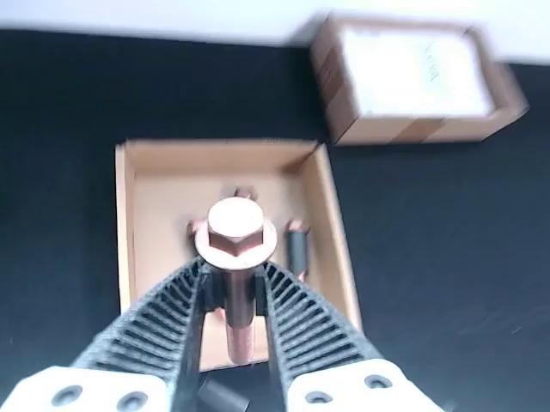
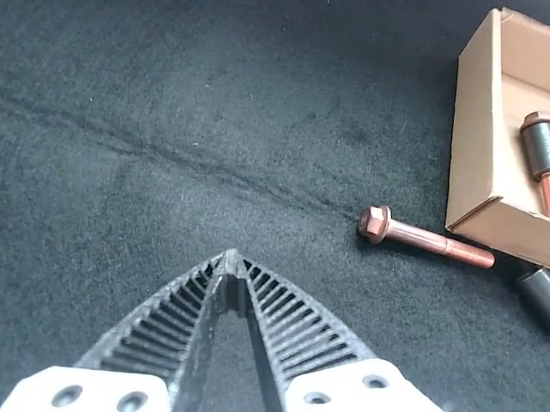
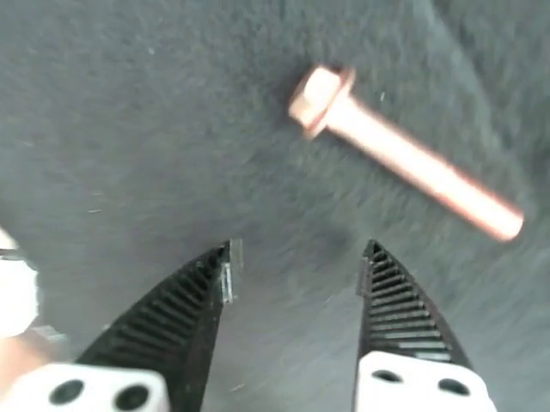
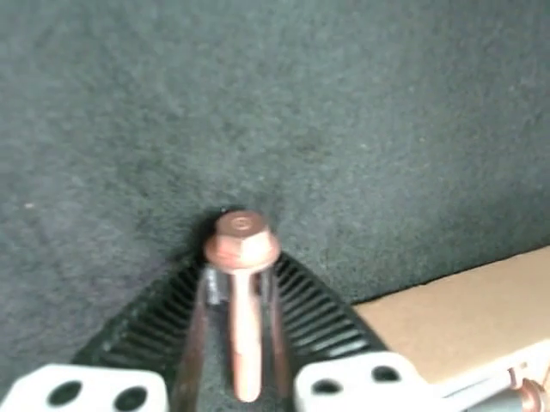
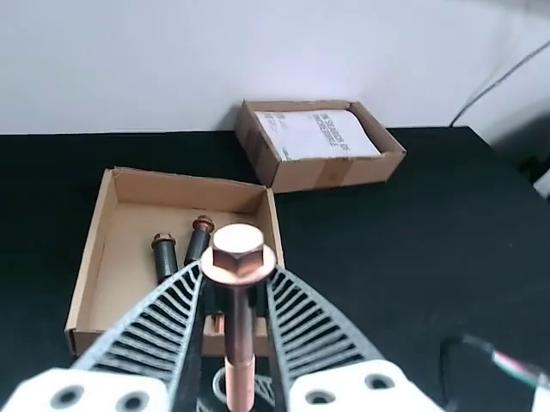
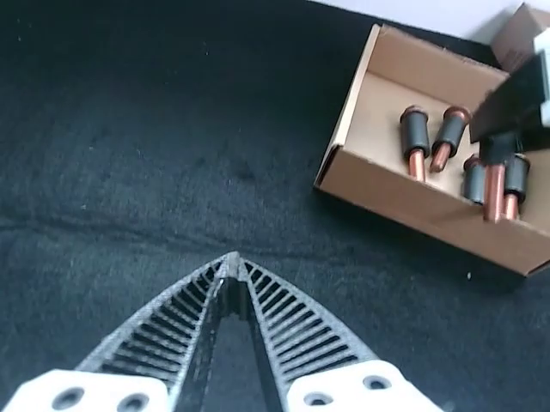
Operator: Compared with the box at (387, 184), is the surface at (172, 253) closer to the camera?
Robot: Yes
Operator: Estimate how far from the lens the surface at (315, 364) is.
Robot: 80 mm
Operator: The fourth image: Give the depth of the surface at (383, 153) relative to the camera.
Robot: 105 mm
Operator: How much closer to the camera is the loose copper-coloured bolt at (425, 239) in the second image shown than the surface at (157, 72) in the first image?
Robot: 127 mm
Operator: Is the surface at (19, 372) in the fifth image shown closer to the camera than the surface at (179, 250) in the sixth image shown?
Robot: No
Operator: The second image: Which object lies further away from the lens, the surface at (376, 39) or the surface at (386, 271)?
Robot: The surface at (376, 39)
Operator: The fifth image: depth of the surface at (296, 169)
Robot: 427 mm
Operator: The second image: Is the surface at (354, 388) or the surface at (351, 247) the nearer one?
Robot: The surface at (354, 388)
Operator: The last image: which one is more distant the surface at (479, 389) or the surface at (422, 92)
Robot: The surface at (422, 92)
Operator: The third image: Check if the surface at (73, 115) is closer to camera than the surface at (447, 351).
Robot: No
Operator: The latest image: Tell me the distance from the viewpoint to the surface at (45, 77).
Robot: 245 mm
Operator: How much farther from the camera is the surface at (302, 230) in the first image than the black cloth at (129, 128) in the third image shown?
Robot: 162 mm
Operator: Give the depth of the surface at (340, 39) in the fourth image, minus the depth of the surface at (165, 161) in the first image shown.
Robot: -192 mm
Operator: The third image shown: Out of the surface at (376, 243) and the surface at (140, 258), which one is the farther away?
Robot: The surface at (140, 258)
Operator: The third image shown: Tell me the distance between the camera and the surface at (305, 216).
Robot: 135 mm
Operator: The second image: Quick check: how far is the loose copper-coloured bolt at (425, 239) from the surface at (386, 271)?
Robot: 25 mm
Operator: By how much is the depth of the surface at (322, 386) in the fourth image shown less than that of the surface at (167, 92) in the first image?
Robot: 242 mm
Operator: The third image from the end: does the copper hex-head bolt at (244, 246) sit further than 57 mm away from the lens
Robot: Yes
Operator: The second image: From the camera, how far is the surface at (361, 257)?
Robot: 193 mm
